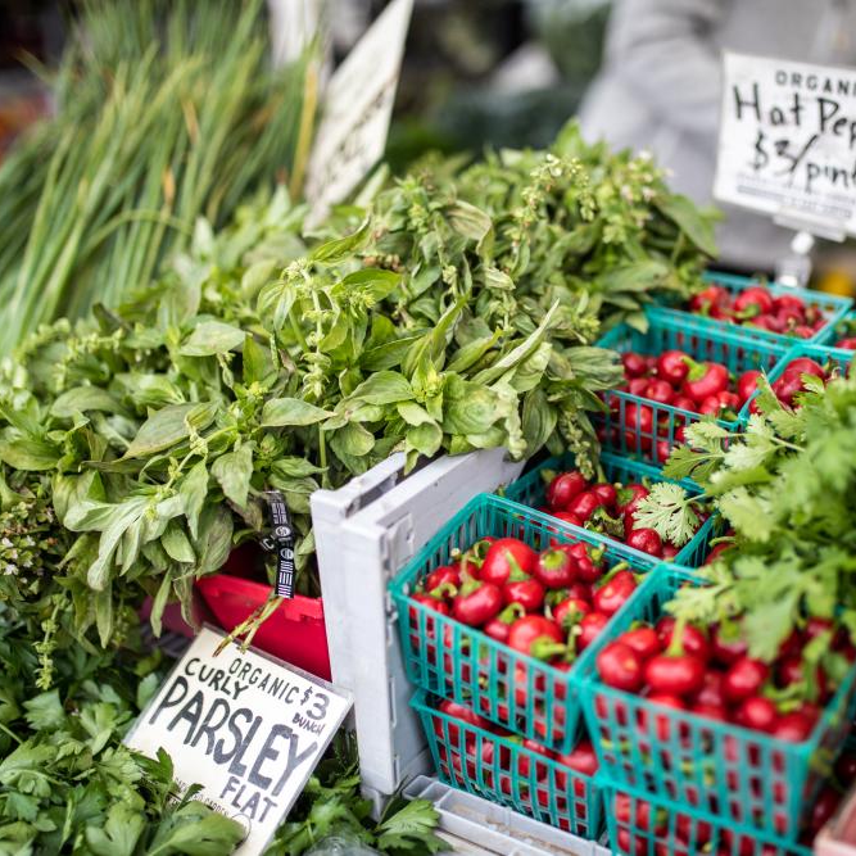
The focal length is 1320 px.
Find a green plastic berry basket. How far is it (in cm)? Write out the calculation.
Location: (711, 743)
Edges: (583, 687), (821, 779)
Size in pixels = √((821 − 583)² + (779 − 687)²) = 255 px
Actual size ≈ 10.7 cm
Distance = focal length × actual size ÷ size in pixels = 1320 × 10.7 ÷ 255 = 55.4 cm
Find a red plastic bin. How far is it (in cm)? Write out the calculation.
Location: (280, 626)
Edges: (214, 574), (331, 662)
Size in pixels = √((331 − 214)² + (662 − 574)²) = 146 px
Actual size ≈ 7.7 cm
Distance = focal length × actual size ÷ size in pixels = 1320 × 7.7 ÷ 146 = 69.6 cm
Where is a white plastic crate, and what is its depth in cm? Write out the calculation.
Location: (362, 596)
Edges: (377, 809), (403, 457)
Size in pixels = √((403 − 377)² + (809 − 457)²) = 353 px
Actual size ≈ 16.9 cm
Distance = focal length × actual size ÷ size in pixels = 1320 × 16.9 ÷ 353 = 63.2 cm
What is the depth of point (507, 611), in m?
0.604
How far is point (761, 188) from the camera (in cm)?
88.2
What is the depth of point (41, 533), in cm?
69.4
